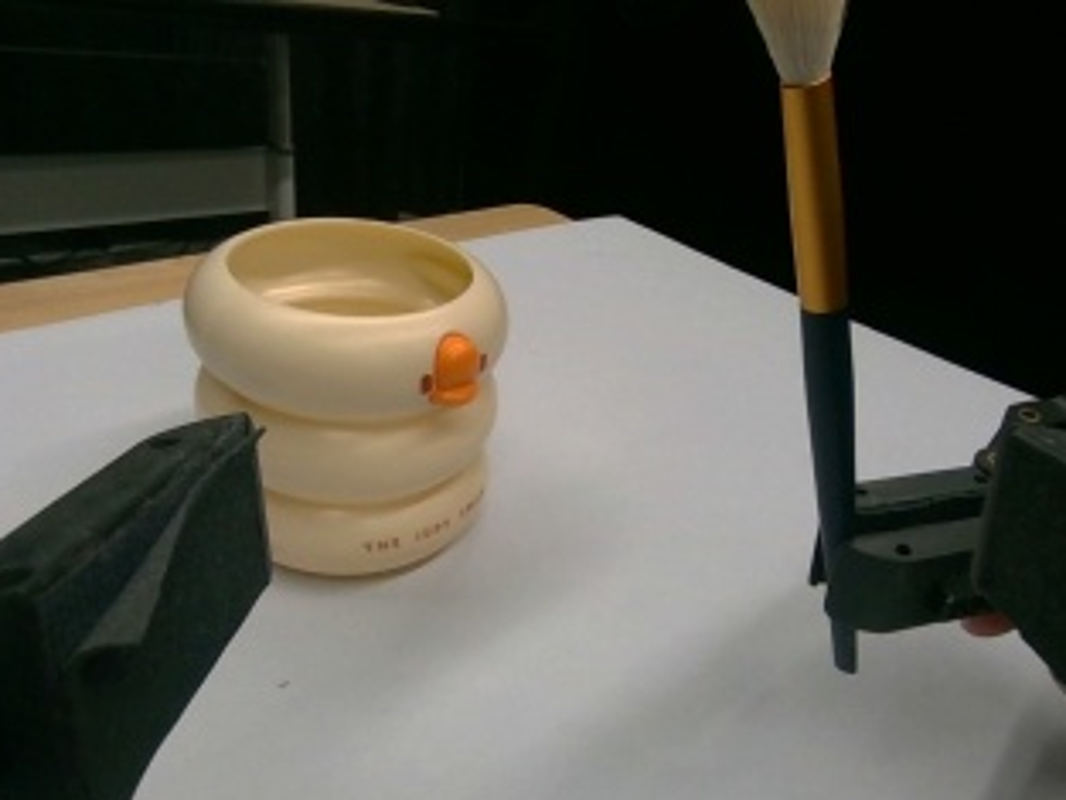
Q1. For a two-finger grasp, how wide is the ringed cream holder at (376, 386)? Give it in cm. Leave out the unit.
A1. 9.7

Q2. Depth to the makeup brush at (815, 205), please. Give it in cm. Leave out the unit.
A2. 10.8

